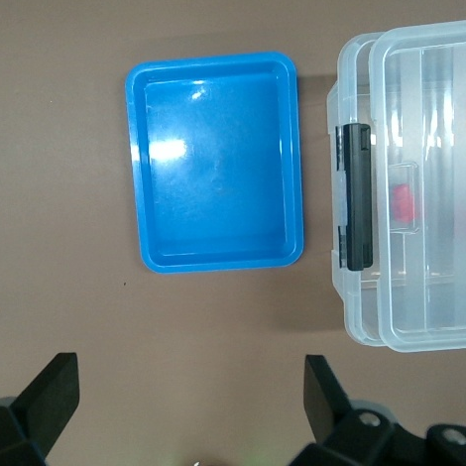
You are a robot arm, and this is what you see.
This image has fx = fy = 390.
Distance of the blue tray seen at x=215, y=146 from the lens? Estimated at 62.9 centimeters.
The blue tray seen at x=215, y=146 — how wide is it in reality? About 26.3 centimeters across.
